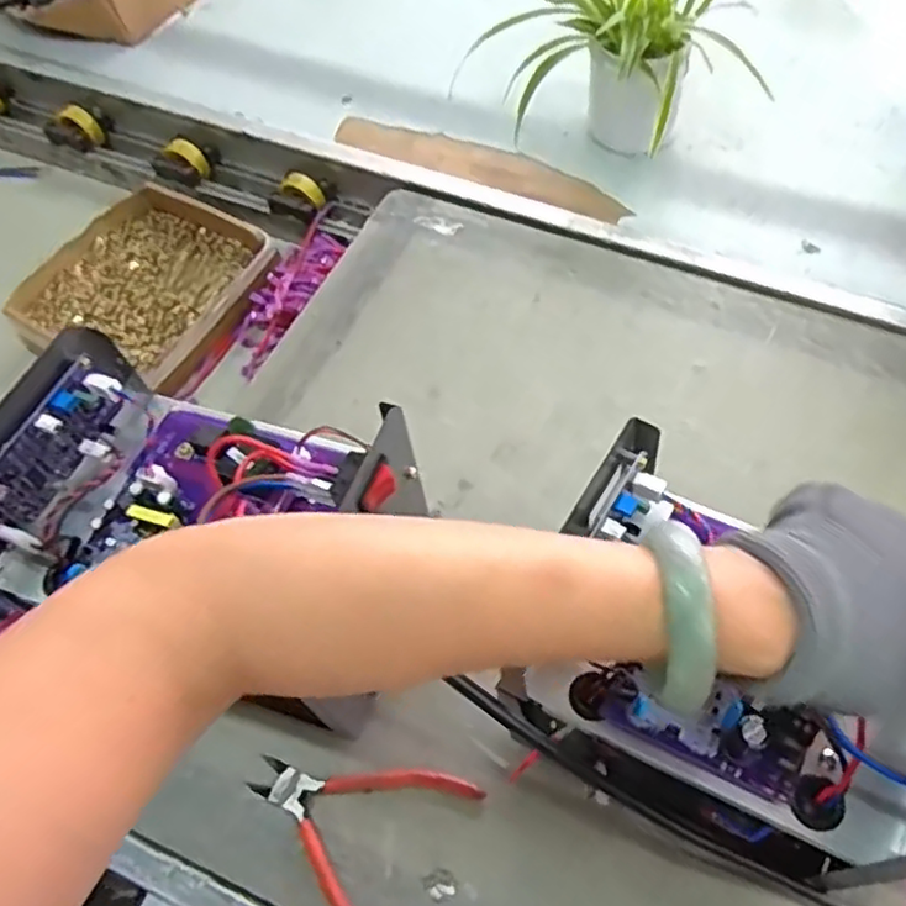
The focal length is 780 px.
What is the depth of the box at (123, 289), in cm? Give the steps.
Opposite edges: (3, 314), (276, 249)
Actual size ≈ 28.5 cm
Size in pixels = √((276 - 3)² + (314 - 249)²) = 281 px
Distance from the camera = focal length · actual size / size in pixels = 780 · 28.5 / 281 = 79.1 cm
